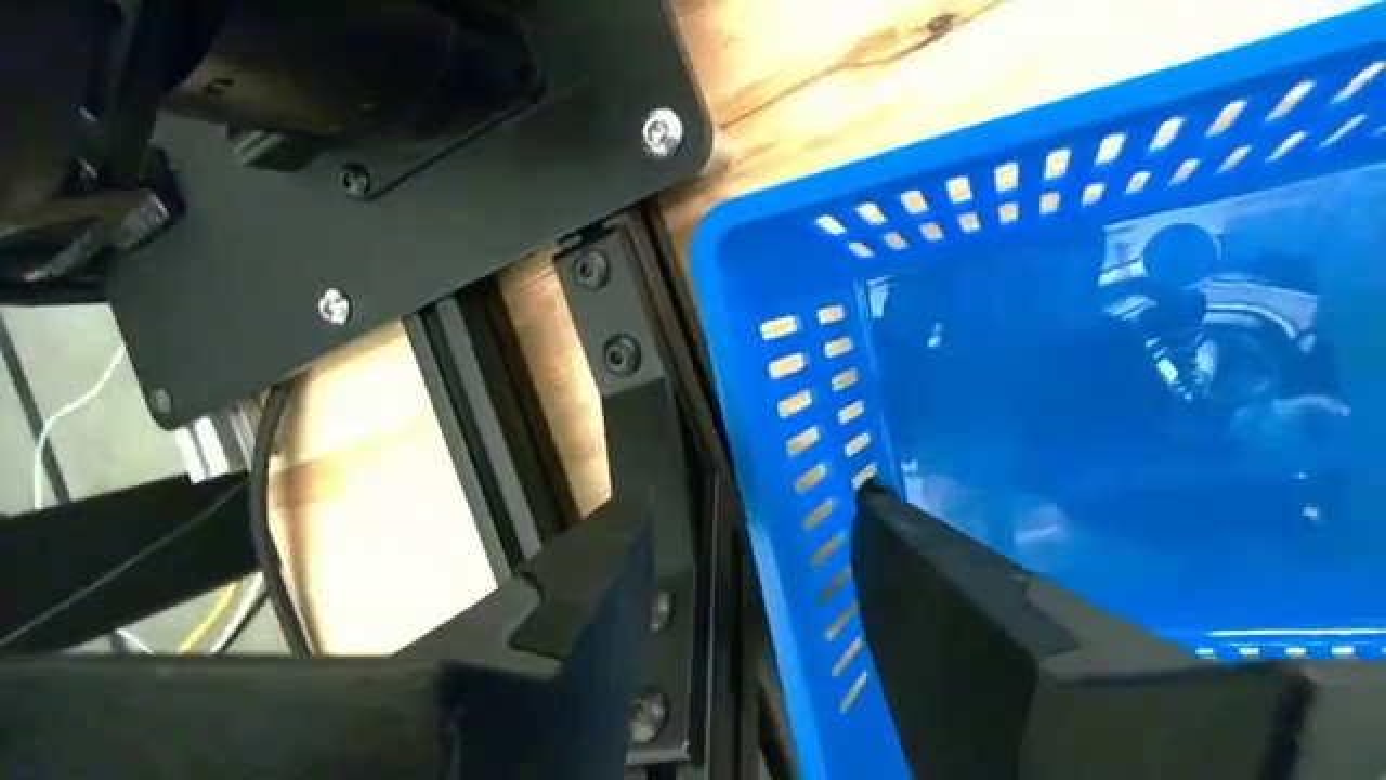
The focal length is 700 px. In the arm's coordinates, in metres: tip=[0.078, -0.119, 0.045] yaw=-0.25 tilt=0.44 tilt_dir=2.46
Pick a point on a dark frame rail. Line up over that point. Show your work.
Dark frame rail: pixel (648, 434)
Spot straight below the gripper: (762, 518)
Error right in the picture ≈ -0.036 m
Error up in the picture ≈ 0.003 m
Picture right, in the arm's axes = (cos(yaw), sin(yaw)) = (cos(-0.25), sin(-0.25)) = (0.969, -0.247)
Picture up, in the arm's axes = (-sin(yaw), cos(yaw)) = (0.247, 0.969)
Move = error right × picture right + error up × picture up = -0.036 × (0.969, -0.247) + 0.003 × (0.247, 0.969) = (-0.034, 0.012) m
New position = tip + move = (0.078, -0.119) + (-0.034, 0.012) = (0.044, -0.107) m
Length of the move = √((-0.034)² + 0.012²) = 0.036 m
Lined up before moving (within 0.02 m)? 0.036 ≥ 0.02, so no
